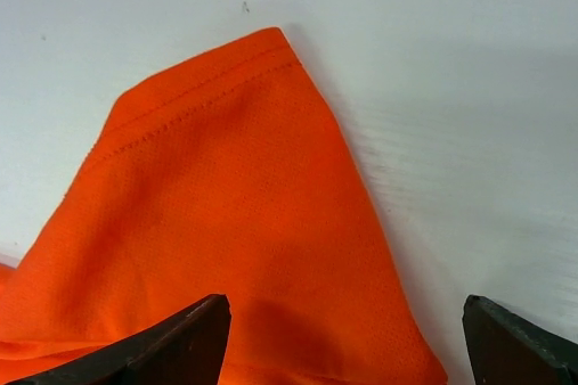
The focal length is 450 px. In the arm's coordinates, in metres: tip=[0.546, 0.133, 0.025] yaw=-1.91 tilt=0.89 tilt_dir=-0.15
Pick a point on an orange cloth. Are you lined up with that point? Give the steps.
Orange cloth: pixel (217, 186)
Where the gripper would land if lowered vertically: (348, 302)
Gap right in the picture: about -0.050 m
Gap up in the picture: about 0.042 m
Picture right, in the arm's axes = (cos(yaw), sin(yaw)) = (cos(-1.91), sin(-1.91)) = (-0.333, -0.943)
Picture up, in the arm's axes = (-sin(yaw), cos(yaw)) = (0.943, -0.333)
Move = gap right * picture right + gap up * picture up = -0.050 * (-0.333, -0.943) + 0.042 * (0.943, -0.333) = (0.056, 0.033) m
Goal = tip + move = (0.546, 0.133) + (0.056, 0.033) = (0.602, 0.166) m
Length of the move = sqrt(0.056^2 + 0.033^2) = 0.065 m
Lined up (within 0.02 m)? 0.065 >= 0.02, so no
